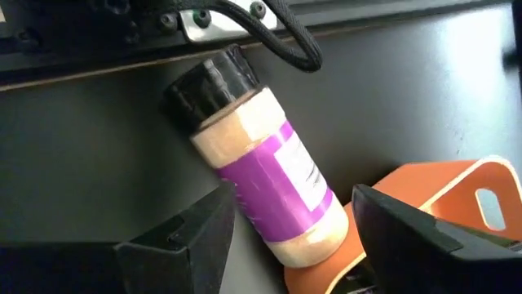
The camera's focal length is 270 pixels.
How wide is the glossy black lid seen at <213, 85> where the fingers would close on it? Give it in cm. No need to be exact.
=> About 2 centimeters.
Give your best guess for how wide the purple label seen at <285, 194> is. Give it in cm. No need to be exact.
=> About 5 centimeters.
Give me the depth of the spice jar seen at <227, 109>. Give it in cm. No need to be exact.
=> About 12 centimeters.
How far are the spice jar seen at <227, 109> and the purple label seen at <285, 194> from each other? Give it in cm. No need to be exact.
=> About 5 centimeters.
